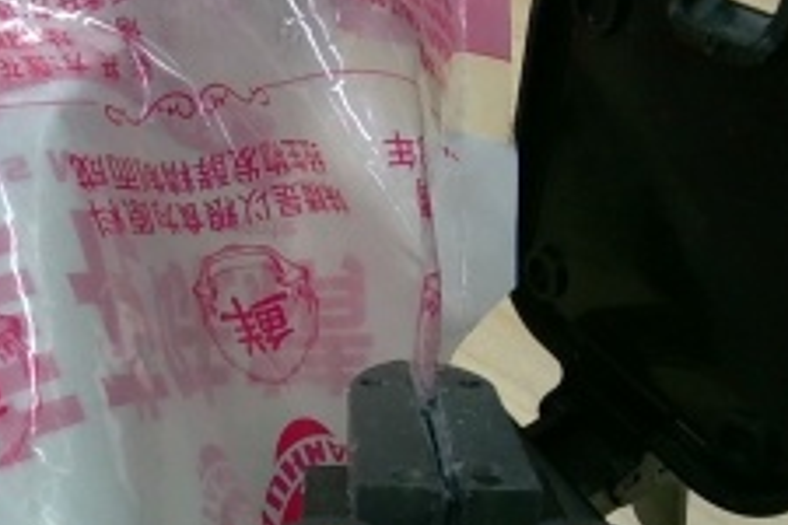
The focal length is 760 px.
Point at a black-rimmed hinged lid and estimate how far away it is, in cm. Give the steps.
Pixel: (775, 159)
Opposite edges: (766, 513), (776, 16)
Apparent span = sqrt((776 - 766)^2 + (513 - 16)^2) = 497 px
Actual span ≈ 6.6 cm
Distance = focal length * actual span / apparent span = 760 * 6.6 / 497 = 10.1 cm
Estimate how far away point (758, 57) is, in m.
0.090
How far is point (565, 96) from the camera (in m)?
0.124
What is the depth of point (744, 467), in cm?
11.2
